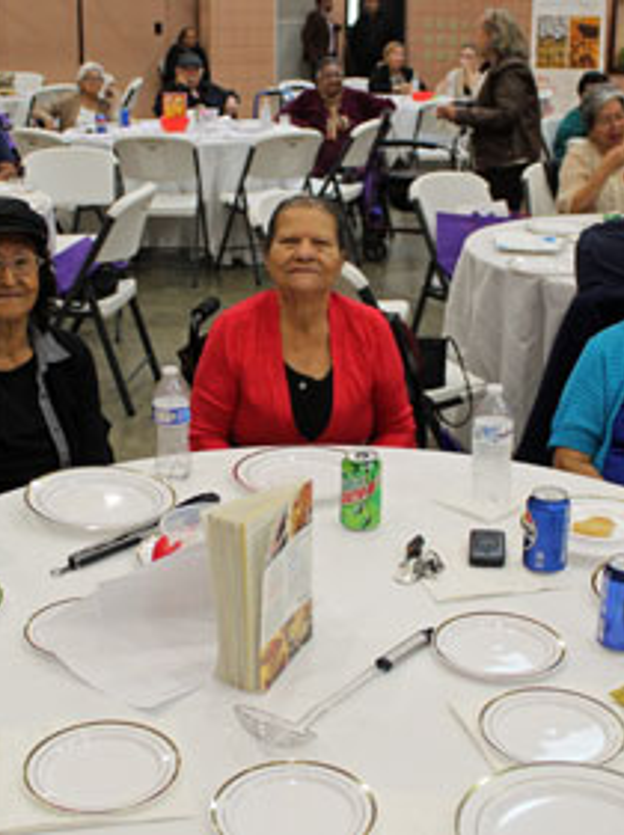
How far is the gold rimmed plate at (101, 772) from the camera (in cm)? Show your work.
Endpoints: (22, 766), (182, 766)
Real size ≈ 18.9 cm
Size in the image = 182 - 22 = 160 px
Focal length ≈ 1200 px
Distance = focal length × real size / size in the image = 1200 × 18.9 / 160 = 141.8 cm
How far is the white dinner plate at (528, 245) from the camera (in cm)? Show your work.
Endpoints: (494, 243), (561, 243)
Real size ≈ 25.6 cm
Size in the image = 561 - 494 = 67 px
Distance = focal length × real size / size in the image = 1200 × 25.6 / 67 = 458.5 cm
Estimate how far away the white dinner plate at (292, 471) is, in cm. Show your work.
Endpoints: (232, 467), (341, 477)
Real size ≈ 21.2 cm
Size in the image = √((341 - 232)² + (477 - 467)²) = 109 px
Distance = focal length × real size / size in the image = 1200 × 21.2 / 109 = 233.4 cm
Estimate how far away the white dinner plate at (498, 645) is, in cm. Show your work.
Endpoints: (431, 644), (565, 644)
Real size ≈ 18.9 cm
Size in the image = 565 - 431 = 134 px
Distance = focal length × real size / size in the image = 1200 × 18.9 / 134 = 169.3 cm
